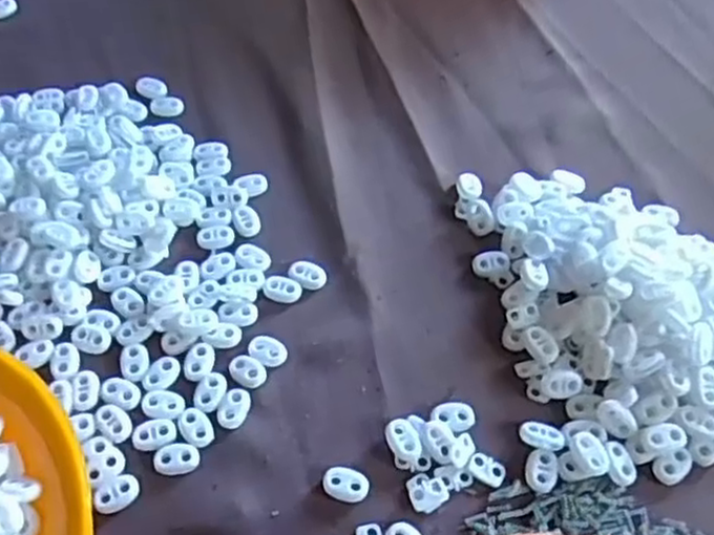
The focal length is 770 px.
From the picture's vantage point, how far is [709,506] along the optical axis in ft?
1.277

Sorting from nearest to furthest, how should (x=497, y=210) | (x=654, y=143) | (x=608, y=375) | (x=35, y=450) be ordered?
(x=35, y=450)
(x=608, y=375)
(x=497, y=210)
(x=654, y=143)

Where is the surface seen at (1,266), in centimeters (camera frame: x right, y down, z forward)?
(-20.9, 0.0, 44.3)

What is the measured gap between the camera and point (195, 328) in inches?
16.79

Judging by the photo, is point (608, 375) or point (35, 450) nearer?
point (35, 450)

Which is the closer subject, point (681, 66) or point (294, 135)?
point (294, 135)

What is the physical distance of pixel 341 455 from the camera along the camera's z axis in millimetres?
394

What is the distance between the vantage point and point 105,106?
0.521 m

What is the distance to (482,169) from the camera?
511 millimetres

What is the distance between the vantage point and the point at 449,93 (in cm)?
55.5

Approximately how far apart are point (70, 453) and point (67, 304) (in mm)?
109

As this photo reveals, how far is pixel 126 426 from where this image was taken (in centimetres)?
39.6

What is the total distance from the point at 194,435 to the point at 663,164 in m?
0.353

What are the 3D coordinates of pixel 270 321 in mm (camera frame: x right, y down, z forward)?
(-50, 31, 436)

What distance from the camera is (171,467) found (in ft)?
1.261

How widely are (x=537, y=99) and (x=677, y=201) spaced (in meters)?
0.121

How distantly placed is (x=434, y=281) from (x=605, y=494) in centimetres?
14.8

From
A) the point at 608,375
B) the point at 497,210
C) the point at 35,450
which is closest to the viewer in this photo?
the point at 35,450

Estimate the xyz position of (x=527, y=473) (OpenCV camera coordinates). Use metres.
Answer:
(0.086, 0.104, 0.390)

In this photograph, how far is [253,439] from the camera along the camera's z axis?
0.397 metres

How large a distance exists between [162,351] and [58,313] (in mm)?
66

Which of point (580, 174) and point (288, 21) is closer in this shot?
point (580, 174)

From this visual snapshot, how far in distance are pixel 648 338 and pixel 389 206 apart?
0.559 ft
